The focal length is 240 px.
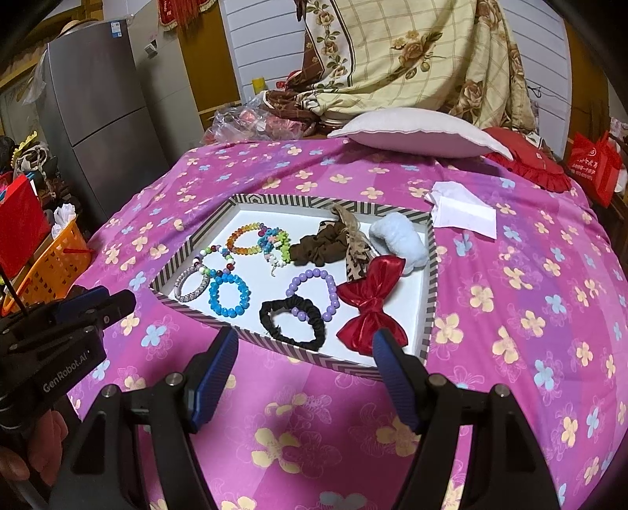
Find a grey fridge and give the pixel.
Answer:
(102,118)

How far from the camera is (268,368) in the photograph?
22.1 cm

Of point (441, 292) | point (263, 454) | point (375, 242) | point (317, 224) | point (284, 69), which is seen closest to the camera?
point (263, 454)

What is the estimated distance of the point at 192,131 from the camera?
4.388ft

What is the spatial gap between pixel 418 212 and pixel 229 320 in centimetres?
28.3

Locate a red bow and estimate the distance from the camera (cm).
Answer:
(371,308), 22.6 cm

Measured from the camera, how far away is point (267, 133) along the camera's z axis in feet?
2.741

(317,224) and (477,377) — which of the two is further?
(317,224)

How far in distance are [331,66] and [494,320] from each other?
1068mm

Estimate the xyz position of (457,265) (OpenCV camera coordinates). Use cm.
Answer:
(20.2, -0.4, 26.9)

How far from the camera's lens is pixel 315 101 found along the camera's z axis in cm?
76.4

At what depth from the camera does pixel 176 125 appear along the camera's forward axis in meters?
1.313

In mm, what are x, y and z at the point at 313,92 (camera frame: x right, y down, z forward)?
(40, -694, 764)

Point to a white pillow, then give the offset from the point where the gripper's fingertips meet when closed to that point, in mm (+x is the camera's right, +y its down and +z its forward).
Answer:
(416,133), offset (237, -318, 277)

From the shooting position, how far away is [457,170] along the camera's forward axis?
421 millimetres

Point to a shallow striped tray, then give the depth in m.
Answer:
(431, 275), 0.238 m

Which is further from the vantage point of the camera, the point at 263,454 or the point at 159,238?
the point at 159,238

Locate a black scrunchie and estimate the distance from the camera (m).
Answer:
(293, 324), 0.252 m

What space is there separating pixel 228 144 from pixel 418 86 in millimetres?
726

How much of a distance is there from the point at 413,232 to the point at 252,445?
281mm

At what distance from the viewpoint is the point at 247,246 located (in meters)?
0.353

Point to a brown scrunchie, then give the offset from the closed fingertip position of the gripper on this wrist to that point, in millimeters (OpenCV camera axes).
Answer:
[320, 243], offset (21, -67, 172)

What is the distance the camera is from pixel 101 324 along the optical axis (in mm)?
111
